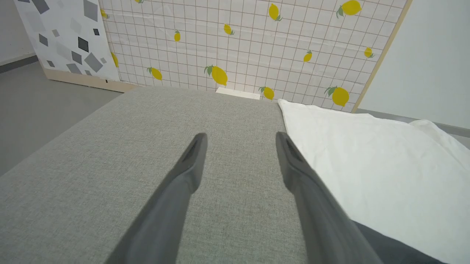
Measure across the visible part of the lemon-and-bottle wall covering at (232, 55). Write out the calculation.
True size ~ 127.6 cm
Endpoints: (113, 55), (380, 55)
Size in the image = 380 - 113 = 267 px
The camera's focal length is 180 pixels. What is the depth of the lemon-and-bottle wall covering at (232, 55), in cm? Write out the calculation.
Distance from the camera = focal length * true size / size in the image = 180 * 127.6 / 267 = 86.0 cm
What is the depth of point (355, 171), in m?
0.24
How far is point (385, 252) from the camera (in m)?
0.16
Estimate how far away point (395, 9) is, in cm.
63.9
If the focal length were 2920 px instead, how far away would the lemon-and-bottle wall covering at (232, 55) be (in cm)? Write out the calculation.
Distance from the camera = focal length * true size / size in the image = 2920 * 127.6 / 267 = 1395.5 cm
